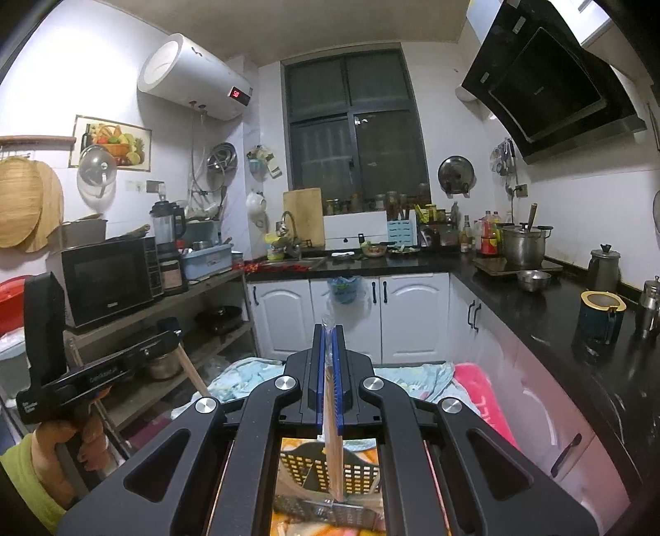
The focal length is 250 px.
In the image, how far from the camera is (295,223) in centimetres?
197.3

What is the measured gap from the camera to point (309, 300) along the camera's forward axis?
1.523 meters

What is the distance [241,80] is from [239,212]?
1.030 metres

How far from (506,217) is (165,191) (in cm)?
227.1

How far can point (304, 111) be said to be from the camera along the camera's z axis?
6.452 ft

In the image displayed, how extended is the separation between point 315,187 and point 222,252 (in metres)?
0.906

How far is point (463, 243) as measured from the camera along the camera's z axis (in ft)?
5.254

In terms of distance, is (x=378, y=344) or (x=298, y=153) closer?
(x=378, y=344)

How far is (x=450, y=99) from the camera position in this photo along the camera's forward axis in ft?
5.033

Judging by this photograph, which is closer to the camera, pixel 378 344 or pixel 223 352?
pixel 223 352

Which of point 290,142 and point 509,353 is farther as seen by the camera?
point 290,142

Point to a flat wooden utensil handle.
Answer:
(333,437)

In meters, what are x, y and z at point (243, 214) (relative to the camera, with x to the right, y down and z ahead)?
(-0.631, -0.423, 1.801)

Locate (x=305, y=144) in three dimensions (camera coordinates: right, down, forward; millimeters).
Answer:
(-202, -1123, 2066)

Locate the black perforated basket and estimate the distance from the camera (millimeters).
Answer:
(351, 470), 287 millimeters

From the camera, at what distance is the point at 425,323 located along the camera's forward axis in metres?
1.391

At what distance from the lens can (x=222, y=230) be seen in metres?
1.851

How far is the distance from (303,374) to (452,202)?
195.5 cm

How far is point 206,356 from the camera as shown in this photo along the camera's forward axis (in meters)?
1.139
